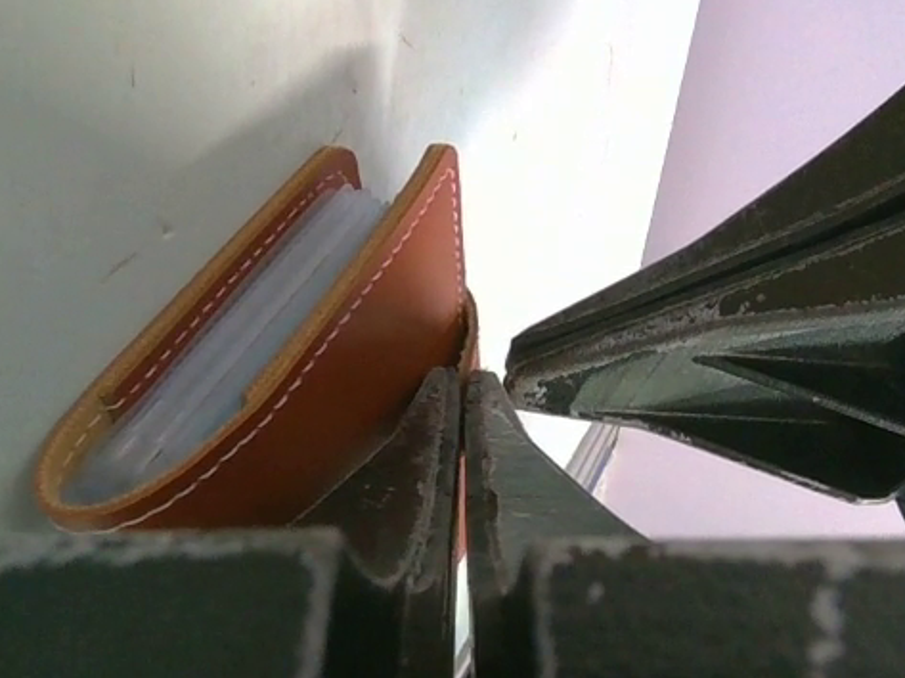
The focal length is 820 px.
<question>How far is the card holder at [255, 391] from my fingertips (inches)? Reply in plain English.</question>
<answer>The straight-line distance between the gripper tips and the card holder at [255, 391] is 2.2 inches.</answer>
